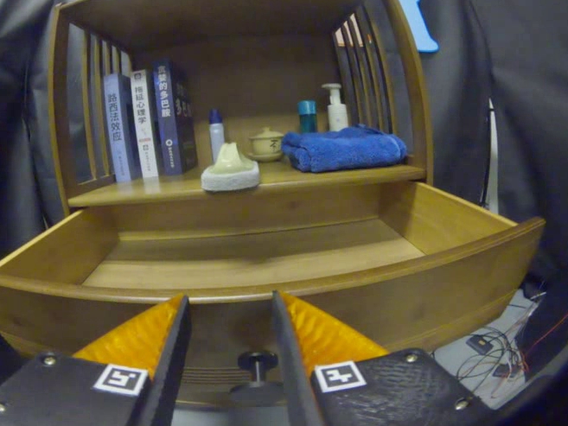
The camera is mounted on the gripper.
Query: I want the one farther from the camera, the small bottle at 216,131 or the pale sponge at 230,172.
(A) the pale sponge
(B) the small bottle
Result: (B) the small bottle
Query: Which of these is closer to the viewer: the white pump bottle at 336,107 or the folded blue towel at 342,149?
(A) the folded blue towel
(B) the white pump bottle
Result: (A) the folded blue towel
Query: I'm trying to figure out how much farther back the cabinet at 237,84 is than point 221,248. Any idea?
(A) 0.103 meters
(B) 0.178 meters
Result: (B) 0.178 meters
